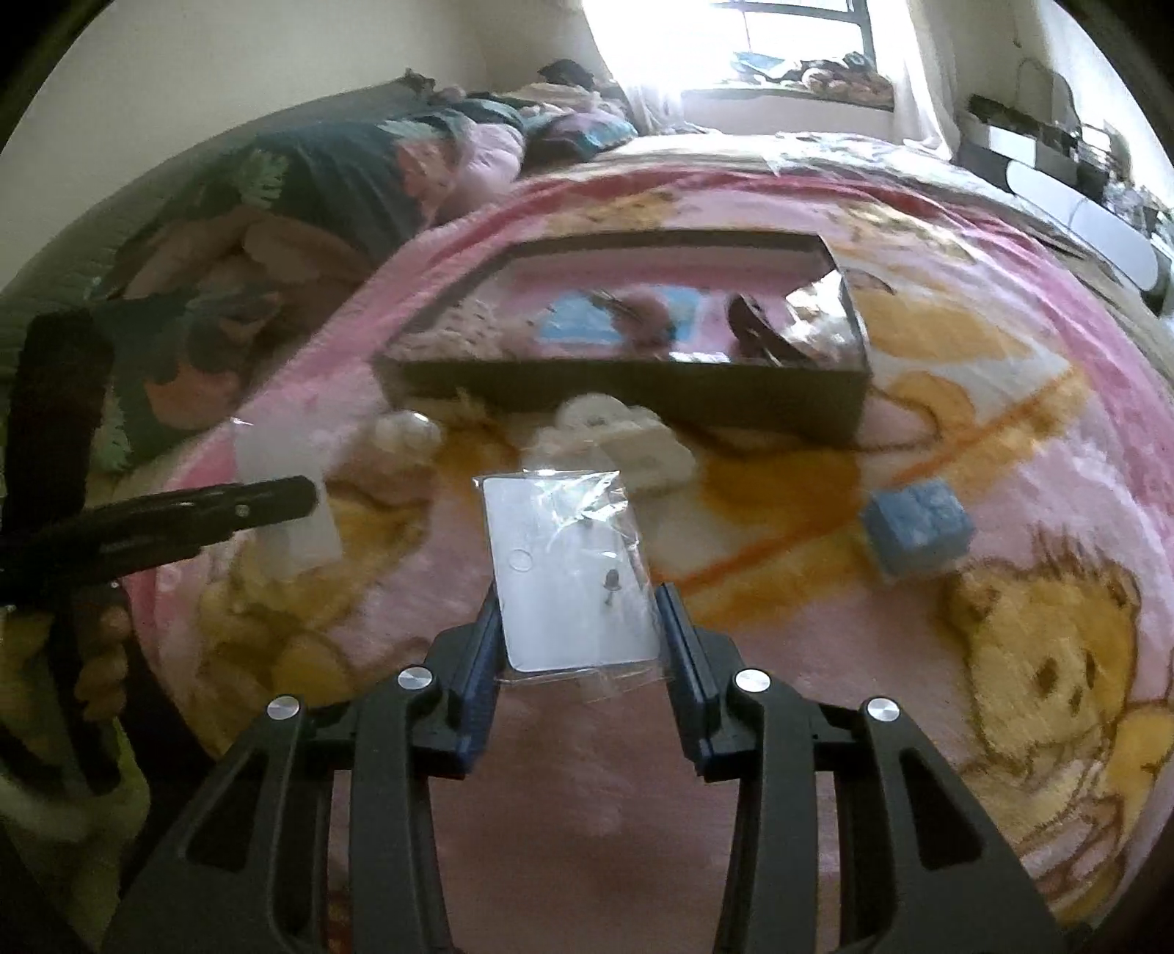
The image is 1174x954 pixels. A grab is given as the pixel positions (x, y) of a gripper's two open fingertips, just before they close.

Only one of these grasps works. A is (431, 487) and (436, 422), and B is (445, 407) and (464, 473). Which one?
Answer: A

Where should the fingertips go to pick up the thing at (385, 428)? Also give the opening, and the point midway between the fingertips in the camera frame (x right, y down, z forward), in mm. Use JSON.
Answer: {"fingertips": [[371, 468], [469, 440]], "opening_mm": 62, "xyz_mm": [-91, -15, 235]}

